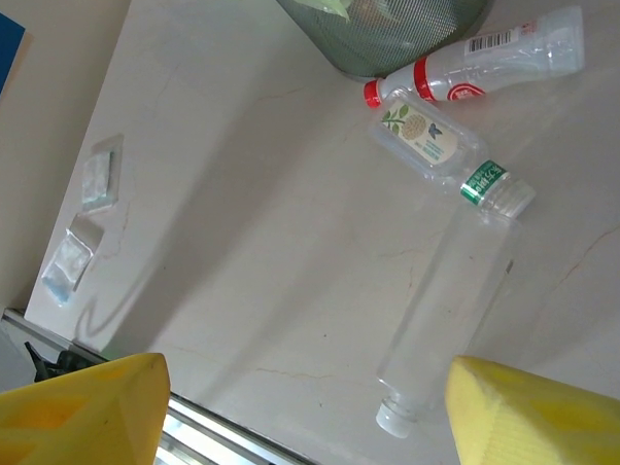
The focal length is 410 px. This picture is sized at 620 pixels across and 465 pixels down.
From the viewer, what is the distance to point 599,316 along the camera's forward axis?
0.330 metres

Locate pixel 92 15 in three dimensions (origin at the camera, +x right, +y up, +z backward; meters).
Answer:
(-0.435, 0.433, -0.789)

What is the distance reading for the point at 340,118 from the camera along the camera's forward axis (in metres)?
0.493

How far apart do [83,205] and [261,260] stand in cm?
40.1

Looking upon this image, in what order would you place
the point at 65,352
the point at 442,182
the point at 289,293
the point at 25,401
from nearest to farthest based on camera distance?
the point at 25,401
the point at 442,182
the point at 289,293
the point at 65,352

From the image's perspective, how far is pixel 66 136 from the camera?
0.781m

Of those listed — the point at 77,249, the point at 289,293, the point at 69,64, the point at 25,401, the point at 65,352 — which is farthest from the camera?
the point at 69,64

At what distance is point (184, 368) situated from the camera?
0.512 meters

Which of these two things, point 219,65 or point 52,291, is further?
point 52,291

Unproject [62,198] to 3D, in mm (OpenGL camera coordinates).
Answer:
(-494, 69, -791)

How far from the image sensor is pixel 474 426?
3.22 inches

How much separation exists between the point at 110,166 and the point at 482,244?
0.605m

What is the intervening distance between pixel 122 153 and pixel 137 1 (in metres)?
0.341

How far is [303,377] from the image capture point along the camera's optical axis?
435 mm

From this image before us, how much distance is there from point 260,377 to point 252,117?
0.342 meters

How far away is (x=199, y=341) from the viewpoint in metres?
0.512

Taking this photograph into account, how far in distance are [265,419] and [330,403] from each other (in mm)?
81

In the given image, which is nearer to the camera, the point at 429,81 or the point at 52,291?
the point at 429,81

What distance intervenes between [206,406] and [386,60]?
44.9 centimetres

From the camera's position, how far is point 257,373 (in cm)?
46.1

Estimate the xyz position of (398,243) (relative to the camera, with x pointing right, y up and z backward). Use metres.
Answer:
(0.091, -0.011, -0.422)

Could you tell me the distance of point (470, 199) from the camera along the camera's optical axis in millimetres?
368

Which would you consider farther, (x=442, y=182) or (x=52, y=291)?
(x=52, y=291)
